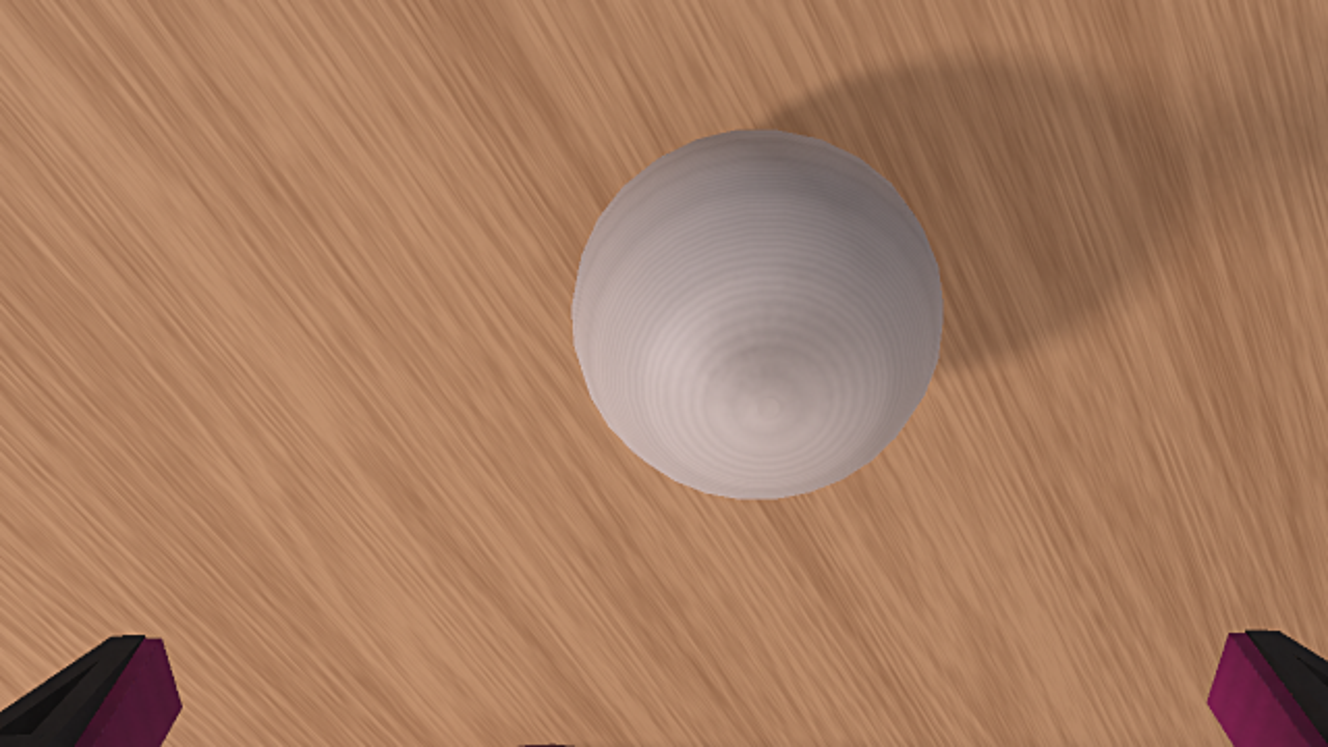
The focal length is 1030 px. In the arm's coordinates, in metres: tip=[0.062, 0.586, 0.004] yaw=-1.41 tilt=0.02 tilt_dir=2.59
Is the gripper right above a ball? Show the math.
Ball: at (758, 314)
Where the gripper would land: (689, 400)
Offset right in the image ≈ 0.008 m
Offset up in the image ≈ 0.012 m
Image right, in the arm's axes = (cos(yaw), sin(yaw)) = (cos(-1.41), sin(-1.41)) = (0.160, -0.987)
Image up, in the arm's axes = (-sin(yaw), cos(yaw)) = (0.987, 0.160)
Move = offset right × image right + offset up × image up = 0.008 × (0.160, -0.987) + 0.012 × (0.987, 0.160) = (0.013, -0.006) m
Goal = tip + move = (0.062, 0.586) + (0.013, -0.006) = (0.075, 0.580) m
Distance to move = √(0.013² + (-0.006)²) = 0.014 m
Lined up (within 0.02 m)? 0.014 < 0.02, so yes
